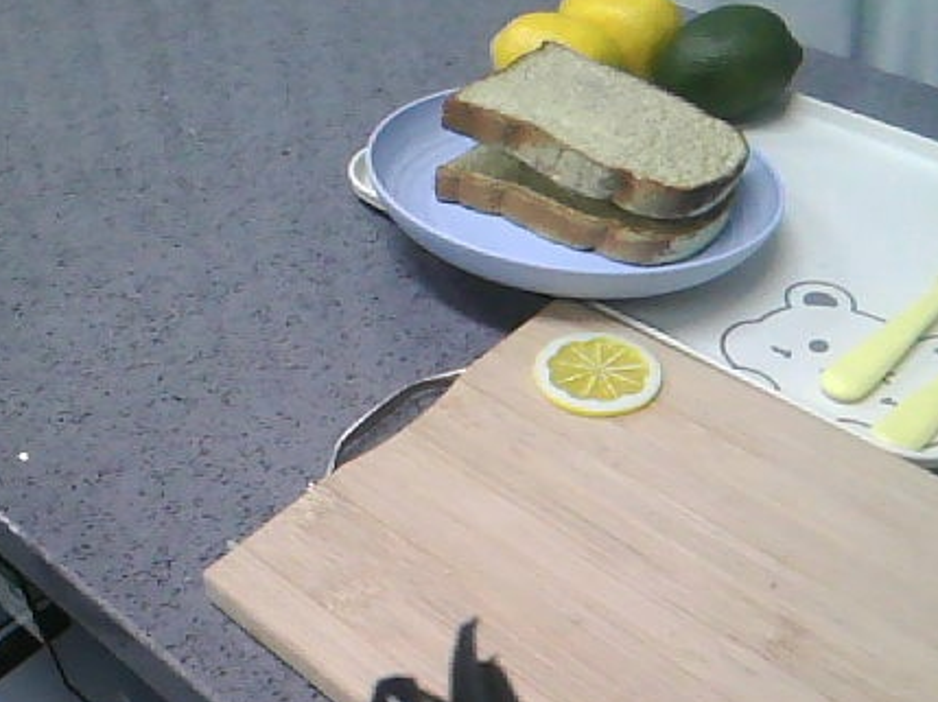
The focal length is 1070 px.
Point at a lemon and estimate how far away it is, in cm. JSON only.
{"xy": [593, 375], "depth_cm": 49.3}
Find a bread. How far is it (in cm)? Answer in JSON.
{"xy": [486, 178], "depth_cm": 57.4}
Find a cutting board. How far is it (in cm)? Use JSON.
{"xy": [831, 683], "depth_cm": 38.1}
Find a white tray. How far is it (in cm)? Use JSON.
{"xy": [884, 202], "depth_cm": 62.2}
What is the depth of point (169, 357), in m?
0.535
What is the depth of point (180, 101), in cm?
71.9
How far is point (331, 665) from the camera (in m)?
0.390
